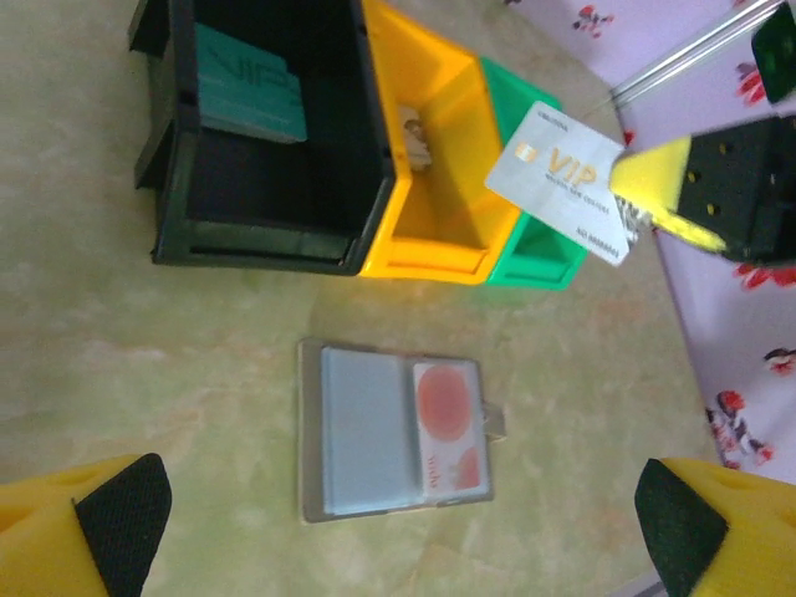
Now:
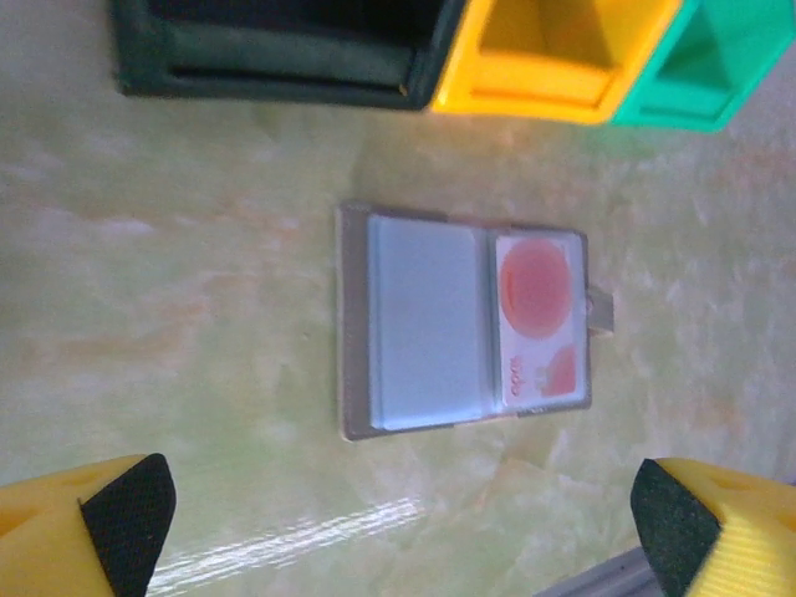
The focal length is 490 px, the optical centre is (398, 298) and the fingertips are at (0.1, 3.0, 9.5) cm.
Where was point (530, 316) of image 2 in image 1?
[441, 424]
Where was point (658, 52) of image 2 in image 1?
[512, 238]
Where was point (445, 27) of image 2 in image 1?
[370, 224]
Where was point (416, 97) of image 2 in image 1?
[351, 267]
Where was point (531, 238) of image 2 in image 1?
[439, 364]
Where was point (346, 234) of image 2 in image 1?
[305, 361]
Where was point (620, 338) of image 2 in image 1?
[512, 443]
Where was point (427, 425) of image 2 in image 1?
[367, 512]
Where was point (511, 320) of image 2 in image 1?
[427, 426]
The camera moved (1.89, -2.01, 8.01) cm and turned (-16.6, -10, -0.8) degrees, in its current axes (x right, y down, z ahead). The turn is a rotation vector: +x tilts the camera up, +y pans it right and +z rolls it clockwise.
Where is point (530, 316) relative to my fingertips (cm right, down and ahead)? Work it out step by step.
Same point in image 1: (441, 424)
Lens distortion: small
Corrected for the turn = (441, 424) rotated by (16.6, 10, 0.8) degrees = (526, 282)
Shift in y = 282 - 316 = -34 px
Pixels from centre = 282 - 298 = -16 px
Depth = (focal length · move down - pixels from centre · move ahead) / shift = (490 · (-2.01) - (-16) · 8.01) / (-34) = (-984.9 - (-128.16)) / (-34) = -856.74 / (-34) = 25.2 cm
Right of the camera = (x - centre x) · depth / focal length = (530 - 398) · 25.2 / 490 = 6.8 cm
Down from the camera = (y - centre y) · depth / focal length = (316 - 298) · 25.2 / 490 = 0.9 cm
Offset = (right, down, depth) - fingertips = (6.8, 0.9, 25.2) - (0.1, 3.0, 9.5) = (6.7, -2.1, 15.7) cm
Between the fingers? no
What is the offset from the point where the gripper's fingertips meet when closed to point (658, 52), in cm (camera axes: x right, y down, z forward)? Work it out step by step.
Same point in image 1: (512, 238)
Lens distortion: small, but the point shifts too little to triangulate reliably
Estimated depth ≈ 24.5 cm
Right of the camera ≈ 13.2 cm
Down from the camera ≈ -12.4 cm
Offset = (right, down, depth) - fingertips = (13.2, -12.4, 24.5) - (0.1, 3.0, 9.5) = (13.1, -15.4, 15.0) cm
Between the fingers? no
